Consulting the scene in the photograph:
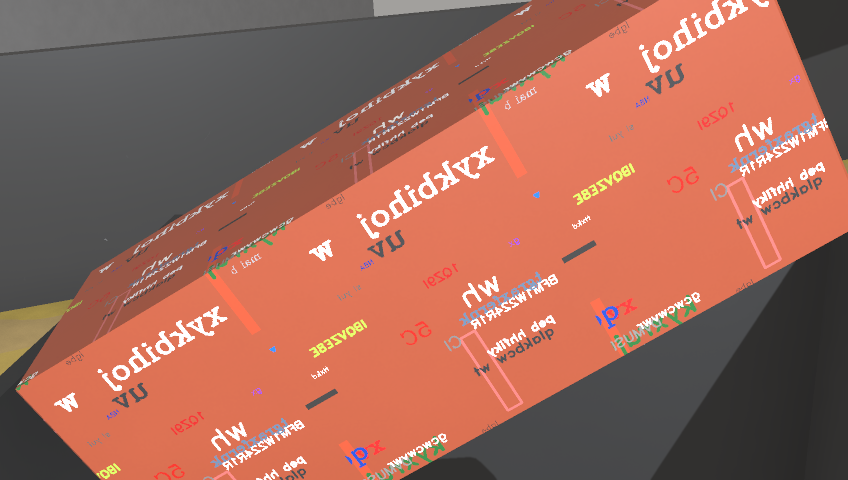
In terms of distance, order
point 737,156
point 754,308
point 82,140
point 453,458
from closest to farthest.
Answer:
point 737,156 < point 754,308 < point 453,458 < point 82,140

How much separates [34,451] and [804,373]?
0.916 feet

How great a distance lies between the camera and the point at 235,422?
212 millimetres

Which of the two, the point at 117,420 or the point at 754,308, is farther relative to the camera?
the point at 754,308

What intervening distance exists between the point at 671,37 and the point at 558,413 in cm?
20.8

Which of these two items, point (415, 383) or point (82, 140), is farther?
point (82, 140)

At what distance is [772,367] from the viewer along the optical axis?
1.127 feet

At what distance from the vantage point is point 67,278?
0.704 metres

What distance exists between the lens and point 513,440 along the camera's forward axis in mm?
365

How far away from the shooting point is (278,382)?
208mm

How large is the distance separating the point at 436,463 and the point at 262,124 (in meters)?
0.420

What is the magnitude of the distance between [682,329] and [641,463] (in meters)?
0.064

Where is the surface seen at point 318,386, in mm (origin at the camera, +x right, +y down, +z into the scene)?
(-26, 36, 210)

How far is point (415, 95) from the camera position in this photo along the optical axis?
9.00 inches

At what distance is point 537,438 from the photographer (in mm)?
364

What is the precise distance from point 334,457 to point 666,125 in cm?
11.4

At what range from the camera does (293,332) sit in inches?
8.03

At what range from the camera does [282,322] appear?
0.665 ft

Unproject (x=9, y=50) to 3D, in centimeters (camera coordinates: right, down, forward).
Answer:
(-131.9, -60.3, 274.8)

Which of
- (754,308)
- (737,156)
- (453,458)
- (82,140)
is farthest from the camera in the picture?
(82,140)

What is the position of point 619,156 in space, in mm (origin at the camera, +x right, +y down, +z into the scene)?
(44, -19, 195)

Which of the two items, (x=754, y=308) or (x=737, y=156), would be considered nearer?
(x=737, y=156)

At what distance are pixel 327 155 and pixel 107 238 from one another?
53.2cm
